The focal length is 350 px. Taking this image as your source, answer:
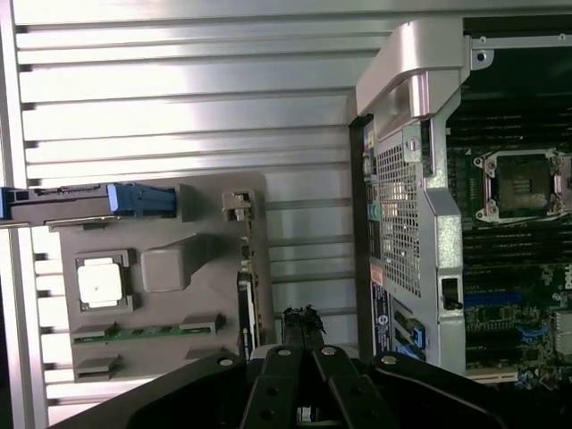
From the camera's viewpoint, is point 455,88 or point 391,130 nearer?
point 455,88

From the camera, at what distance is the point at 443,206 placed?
0.218 meters

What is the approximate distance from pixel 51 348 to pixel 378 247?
0.363 meters

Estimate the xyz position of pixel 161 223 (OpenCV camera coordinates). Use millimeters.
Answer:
(-130, 6, 369)

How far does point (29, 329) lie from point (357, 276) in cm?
35.7

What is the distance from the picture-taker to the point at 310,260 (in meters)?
0.381

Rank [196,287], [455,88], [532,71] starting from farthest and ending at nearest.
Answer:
[196,287] > [532,71] > [455,88]

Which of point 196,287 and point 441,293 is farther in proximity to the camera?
point 196,287

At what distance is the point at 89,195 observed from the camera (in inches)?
8.66

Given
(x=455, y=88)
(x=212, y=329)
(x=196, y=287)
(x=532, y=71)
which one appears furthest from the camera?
(x=196, y=287)

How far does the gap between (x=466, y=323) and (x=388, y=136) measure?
22.5 centimetres

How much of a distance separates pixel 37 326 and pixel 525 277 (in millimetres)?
525

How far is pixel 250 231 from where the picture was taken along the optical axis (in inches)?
12.25

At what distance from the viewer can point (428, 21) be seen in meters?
0.210

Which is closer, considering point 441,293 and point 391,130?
point 441,293

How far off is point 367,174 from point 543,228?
0.655 ft

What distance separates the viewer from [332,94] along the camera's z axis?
0.375 metres

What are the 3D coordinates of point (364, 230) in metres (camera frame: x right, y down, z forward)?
(0.081, 0.012, 0.363)

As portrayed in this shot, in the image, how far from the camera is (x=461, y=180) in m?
0.364

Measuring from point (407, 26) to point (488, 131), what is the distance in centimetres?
20.3

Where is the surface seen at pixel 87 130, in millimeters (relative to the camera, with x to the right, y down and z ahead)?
(-211, -93, 371)

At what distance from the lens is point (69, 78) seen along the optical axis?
0.370m

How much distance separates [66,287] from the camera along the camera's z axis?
0.367 meters
